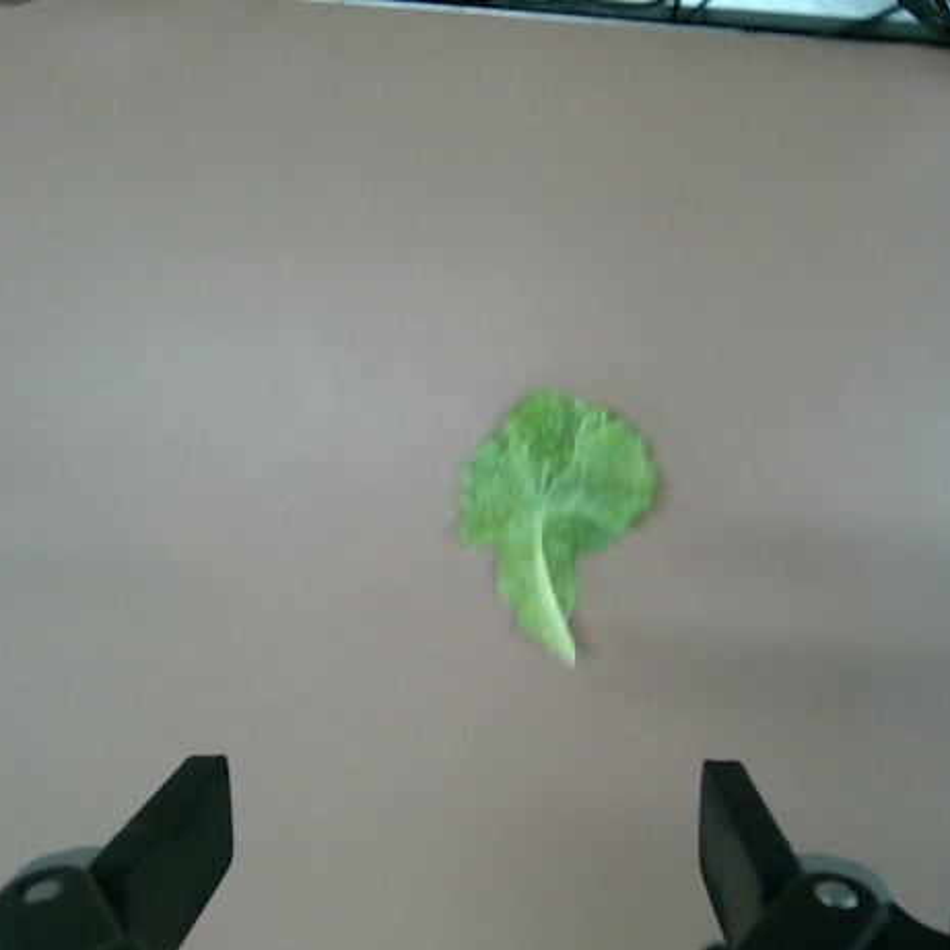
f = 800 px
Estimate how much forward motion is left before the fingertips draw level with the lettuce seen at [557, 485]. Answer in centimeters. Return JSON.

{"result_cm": 36.2}

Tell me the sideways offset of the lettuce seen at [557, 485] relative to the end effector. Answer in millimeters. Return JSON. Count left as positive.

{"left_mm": -37}

